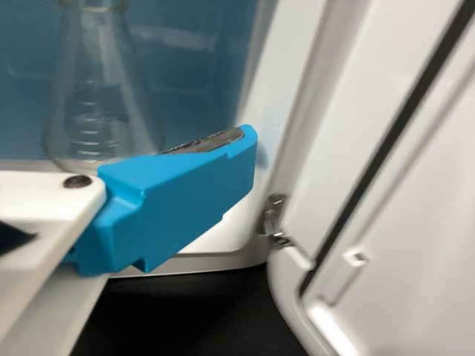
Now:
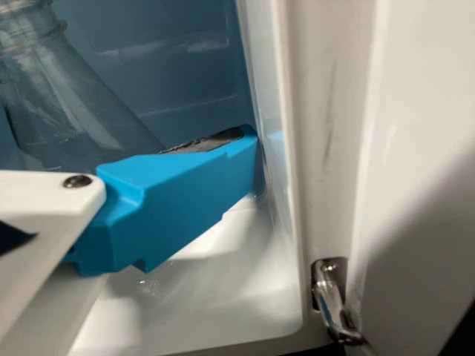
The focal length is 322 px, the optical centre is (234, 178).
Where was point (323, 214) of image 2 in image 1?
[288, 161]
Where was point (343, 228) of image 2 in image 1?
[295, 171]
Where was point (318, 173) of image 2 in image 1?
[294, 136]
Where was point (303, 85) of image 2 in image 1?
[304, 87]
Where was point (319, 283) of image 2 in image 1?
[267, 211]
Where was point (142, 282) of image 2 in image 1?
hidden
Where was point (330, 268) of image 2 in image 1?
[278, 200]
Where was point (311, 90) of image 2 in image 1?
[306, 91]
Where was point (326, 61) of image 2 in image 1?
[317, 80]
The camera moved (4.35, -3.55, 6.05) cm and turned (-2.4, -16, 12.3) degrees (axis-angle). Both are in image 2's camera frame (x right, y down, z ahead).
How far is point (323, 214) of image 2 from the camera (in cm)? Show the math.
In image 1: (288, 161)
Lens distortion: small
Without the rotation = (288, 161) rotated by (2.4, 16, -12.3) degrees = (380, 123)
Disparity in y = 123 - 214 = -91 px
Pixels from centre = 123 - 178 = -55 px
Depth = (focal length * move down - pixels from centre * move ahead) / disparity = (322 * (-3.55) - (-55) * 6.05) / (-91) = (-1143.1 - (-332.75)) / (-91) = -810.35 / (-91) = 8.9 cm
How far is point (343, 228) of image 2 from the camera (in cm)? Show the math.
In image 1: (295, 171)
Lens distortion: small
Without the rotation = (295, 171) rotated by (2.4, 16, -12.3) degrees = (391, 132)
Disparity in y = 132 - 228 = -96 px
Pixels from centre = 132 - 178 = -46 px
Depth = (focal length * move down - pixels from centre * move ahead) / disparity = (322 * (-3.55) - (-46) * 6.05) / (-96) = (-1143.1 - (-278.3)) / (-96) = -864.8 / (-96) = 9.0 cm
